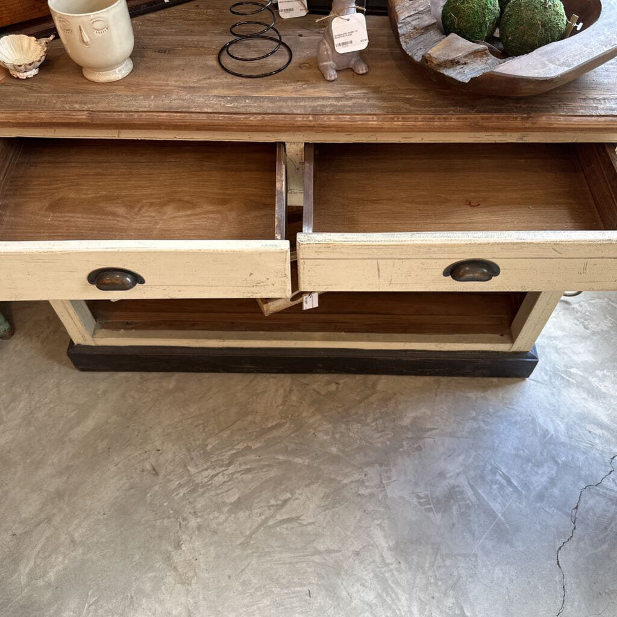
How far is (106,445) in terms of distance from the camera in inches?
46.6

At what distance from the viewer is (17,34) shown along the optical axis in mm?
925

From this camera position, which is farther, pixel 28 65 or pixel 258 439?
pixel 258 439

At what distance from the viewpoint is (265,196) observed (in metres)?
0.95

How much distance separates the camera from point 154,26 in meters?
0.99

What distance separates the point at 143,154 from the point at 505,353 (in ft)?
2.67

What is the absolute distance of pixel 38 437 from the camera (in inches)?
47.1

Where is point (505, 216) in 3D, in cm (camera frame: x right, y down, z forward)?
(32, -15, 94)

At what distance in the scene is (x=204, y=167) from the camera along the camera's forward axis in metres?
1.00

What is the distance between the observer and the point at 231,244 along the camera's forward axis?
787 millimetres

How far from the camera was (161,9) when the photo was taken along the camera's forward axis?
1027 millimetres

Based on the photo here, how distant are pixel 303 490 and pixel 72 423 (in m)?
0.51

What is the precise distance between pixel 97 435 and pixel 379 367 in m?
0.61

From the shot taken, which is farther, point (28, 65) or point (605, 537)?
point (605, 537)

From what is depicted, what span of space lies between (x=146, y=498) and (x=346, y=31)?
35.5 inches

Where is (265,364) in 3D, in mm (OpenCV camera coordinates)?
(-93, 122, 1249)

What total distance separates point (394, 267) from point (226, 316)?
1.61 ft

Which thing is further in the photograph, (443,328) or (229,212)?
(443,328)

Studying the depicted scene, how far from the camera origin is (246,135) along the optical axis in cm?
88

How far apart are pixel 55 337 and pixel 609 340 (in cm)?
130

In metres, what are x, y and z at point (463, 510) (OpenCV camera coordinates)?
(0.30, 0.38, 1.09)
